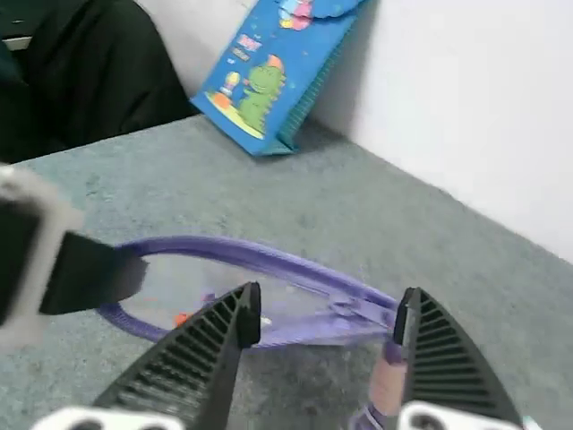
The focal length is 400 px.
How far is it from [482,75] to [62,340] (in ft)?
1.577

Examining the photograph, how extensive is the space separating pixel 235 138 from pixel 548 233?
40.7 centimetres

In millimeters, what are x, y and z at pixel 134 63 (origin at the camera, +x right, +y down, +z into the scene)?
(-313, -296, 788)

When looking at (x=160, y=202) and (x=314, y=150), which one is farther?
(x=314, y=150)

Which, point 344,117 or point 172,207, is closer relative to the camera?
point 172,207

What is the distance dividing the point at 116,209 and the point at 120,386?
0.407 metres

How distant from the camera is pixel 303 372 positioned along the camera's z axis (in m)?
0.318

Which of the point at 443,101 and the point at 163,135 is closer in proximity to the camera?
the point at 443,101

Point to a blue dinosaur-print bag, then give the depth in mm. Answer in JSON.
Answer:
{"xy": [269, 73], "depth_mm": 569}

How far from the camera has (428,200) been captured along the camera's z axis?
0.503 m

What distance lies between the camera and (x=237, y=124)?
580mm

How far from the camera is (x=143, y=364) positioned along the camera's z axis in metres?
0.087

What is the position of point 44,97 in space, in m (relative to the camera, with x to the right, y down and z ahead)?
(-0.567, -0.266, 0.911)

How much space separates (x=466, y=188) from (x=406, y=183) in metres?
0.073

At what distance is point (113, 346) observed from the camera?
0.323m

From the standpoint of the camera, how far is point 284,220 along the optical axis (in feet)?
1.493

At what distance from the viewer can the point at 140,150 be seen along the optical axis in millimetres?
548

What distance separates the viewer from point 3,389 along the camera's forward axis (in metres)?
0.291
